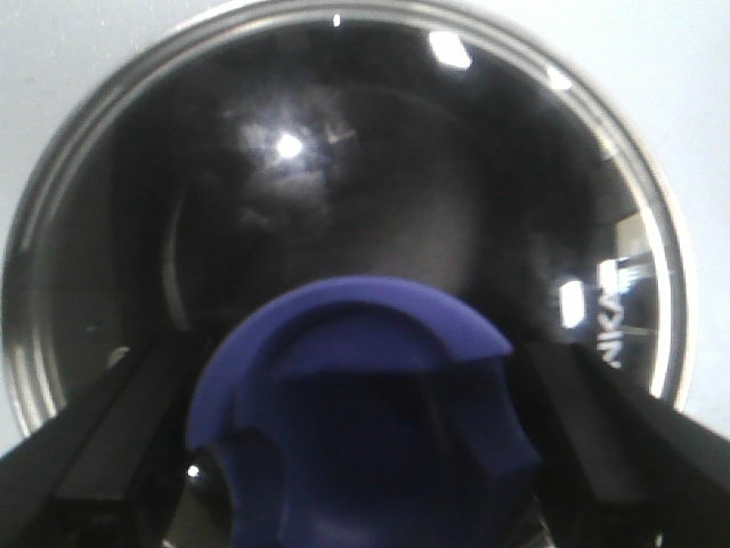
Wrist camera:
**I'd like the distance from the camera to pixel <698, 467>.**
6.9 centimeters

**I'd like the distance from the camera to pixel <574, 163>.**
20.1 centimeters

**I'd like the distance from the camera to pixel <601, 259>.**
19.5 centimeters

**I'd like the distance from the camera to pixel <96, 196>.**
16.4 centimeters

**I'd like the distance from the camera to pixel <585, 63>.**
22.1 centimeters

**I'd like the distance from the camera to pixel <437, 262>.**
22.1 centimeters

